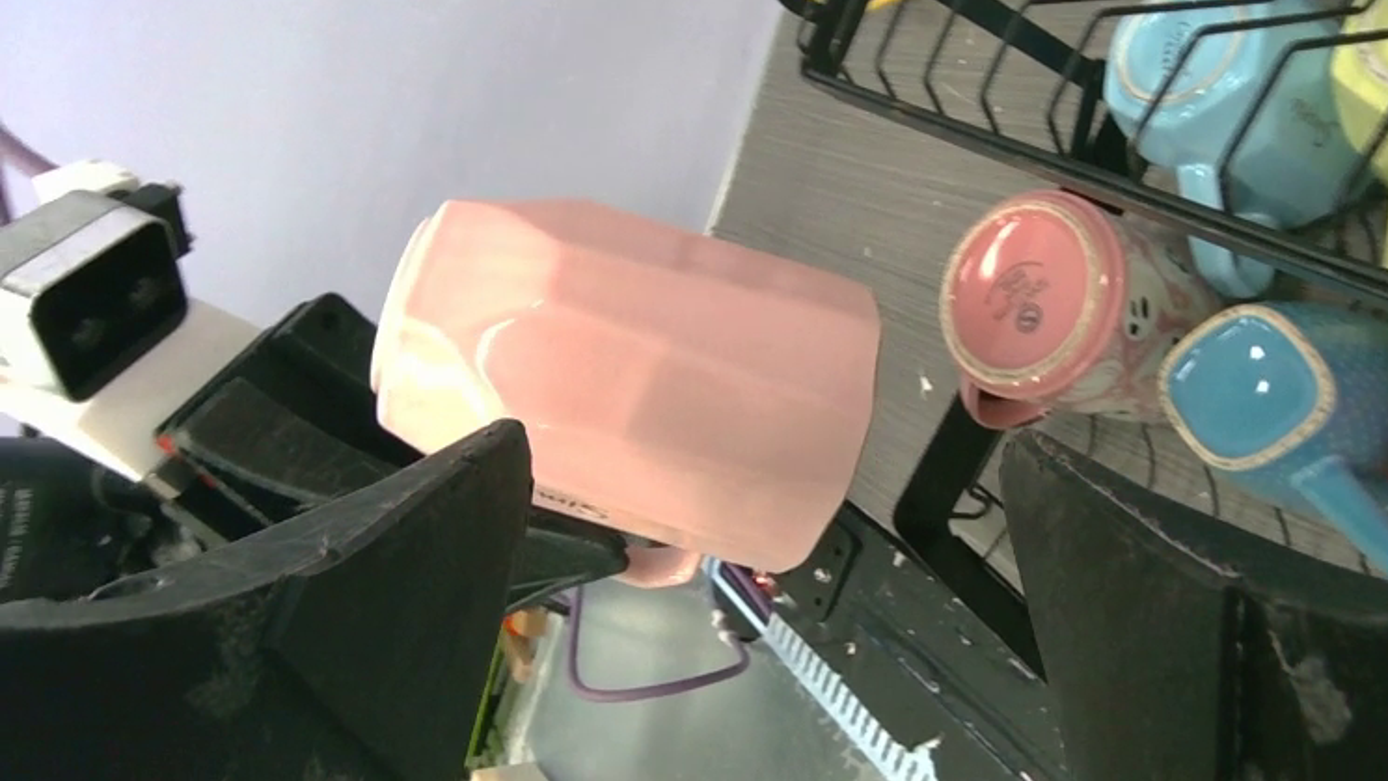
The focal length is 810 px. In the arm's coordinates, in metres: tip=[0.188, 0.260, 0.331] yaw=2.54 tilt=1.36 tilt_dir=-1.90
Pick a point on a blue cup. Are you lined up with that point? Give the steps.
Blue cup: at (1303, 392)
Spot straight below the gripper: (1352, 554)
Offset right in the picture: about 0.035 m (measured in the arm's xy plane; from this camera angle, the point appears left of the landing spot)
Offset up in the picture: about 0.037 m
Picture right, in the arm's axes = (cos(yaw), sin(yaw)) = (cos(2.54), sin(2.54)) = (-0.824, 0.566)
Picture up, in the arm's axes = (-sin(yaw), cos(yaw)) = (-0.566, -0.824)
Move = offset right * picture right + offset up * picture up = 0.035 * (-0.824, 0.566) + 0.037 * (-0.566, -0.824) = (-0.050, -0.011) m
Target = tip + move = (0.188, 0.260) + (-0.050, -0.011) = (0.138, 0.249) m
Distance to move = sqrt((-0.050)^2 + (-0.011)^2) = 0.051 m
Lined up (within 0.02 m)? 0.051 >= 0.02, so no
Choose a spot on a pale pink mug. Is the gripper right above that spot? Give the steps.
Pale pink mug: at (671, 351)
Spot straight below the gripper: (1352, 554)
Offset right in the picture: about -0.030 m
Offset up in the picture: about 0.026 m
Picture right, in the arm's axes = (cos(yaw), sin(yaw)) = (cos(2.54), sin(2.54)) = (-0.824, 0.566)
Picture up, in the arm's axes = (-sin(yaw), cos(yaw)) = (-0.566, -0.824)
Move = offset right * picture right + offset up * picture up = -0.030 * (-0.824, 0.566) + 0.026 * (-0.566, -0.824) = (0.010, -0.038) m
Target = tip + move = (0.188, 0.260) + (0.010, -0.038) = (0.198, 0.222) m
Distance to move = sqrt(0.010^2 + (-0.038)^2) = 0.039 m
Lined up (within 0.02 m)? 0.039 >= 0.02, so no
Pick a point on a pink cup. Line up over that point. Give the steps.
Pink cup: at (1072, 299)
Spot straight below the gripper: (1352, 554)
Offset right in the picture: about -0.031 m
Offset up in the picture: about 0.088 m
Picture right, in the arm's axes = (cos(yaw), sin(yaw)) = (cos(2.54), sin(2.54)) = (-0.824, 0.566)
Picture up, in the arm's axes = (-sin(yaw), cos(yaw)) = (-0.566, -0.824)
Move = offset right * picture right + offset up * picture up = -0.031 * (-0.824, 0.566) + 0.088 * (-0.566, -0.824) = (-0.024, -0.090) m
Target = tip + move = (0.188, 0.260) + (-0.024, -0.090) = (0.164, 0.170) m
Distance to move = sqrt((-0.024)^2 + (-0.090)^2) = 0.093 m
Lined up to begin with (within 0.02 m)? 0.093 >= 0.02, so no
